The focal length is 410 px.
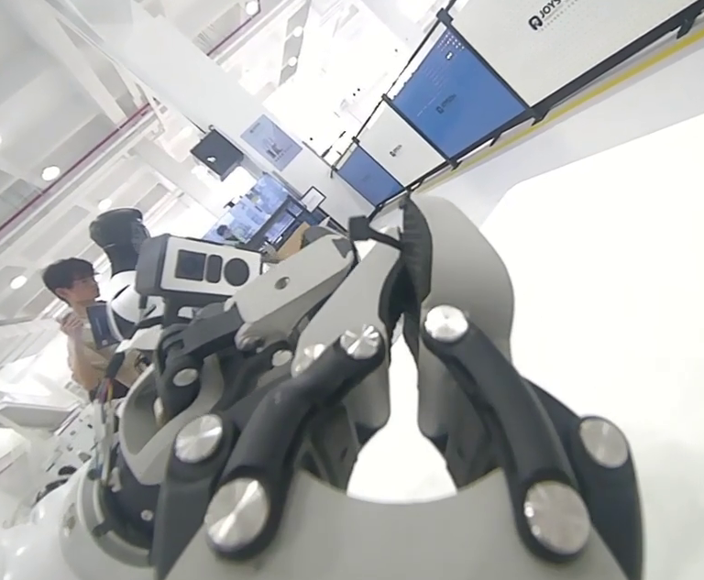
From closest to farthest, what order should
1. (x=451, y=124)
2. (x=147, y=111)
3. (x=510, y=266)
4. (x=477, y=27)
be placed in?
(x=510, y=266) < (x=477, y=27) < (x=451, y=124) < (x=147, y=111)

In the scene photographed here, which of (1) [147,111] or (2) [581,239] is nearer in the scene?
(2) [581,239]

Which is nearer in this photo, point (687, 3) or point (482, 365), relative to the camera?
point (482, 365)

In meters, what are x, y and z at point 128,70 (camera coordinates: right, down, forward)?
(-1.921, -1.979, 3.803)

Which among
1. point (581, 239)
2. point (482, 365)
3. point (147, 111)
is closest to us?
point (482, 365)

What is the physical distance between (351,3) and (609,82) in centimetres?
488.7

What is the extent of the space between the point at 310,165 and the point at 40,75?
246.4cm

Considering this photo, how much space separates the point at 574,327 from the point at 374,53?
6501 millimetres

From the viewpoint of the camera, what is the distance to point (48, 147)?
15.869 ft

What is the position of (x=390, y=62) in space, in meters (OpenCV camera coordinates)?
(0.583, -3.420, 5.662)

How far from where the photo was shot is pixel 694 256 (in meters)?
0.264

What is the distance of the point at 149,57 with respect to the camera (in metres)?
3.737

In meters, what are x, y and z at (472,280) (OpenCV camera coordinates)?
(0.032, -0.003, 0.102)

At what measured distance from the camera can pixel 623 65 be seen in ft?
7.043

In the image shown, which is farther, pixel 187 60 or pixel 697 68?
pixel 187 60

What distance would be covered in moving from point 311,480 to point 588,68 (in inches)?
118.27

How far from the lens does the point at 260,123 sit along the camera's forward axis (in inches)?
159.02

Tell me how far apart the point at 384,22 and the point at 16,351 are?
6272 millimetres

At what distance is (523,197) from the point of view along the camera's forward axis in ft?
1.943

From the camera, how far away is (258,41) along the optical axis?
5.559 metres

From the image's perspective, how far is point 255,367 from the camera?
0.211 m

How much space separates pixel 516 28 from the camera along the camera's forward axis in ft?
7.574

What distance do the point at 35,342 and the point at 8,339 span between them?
0.834ft
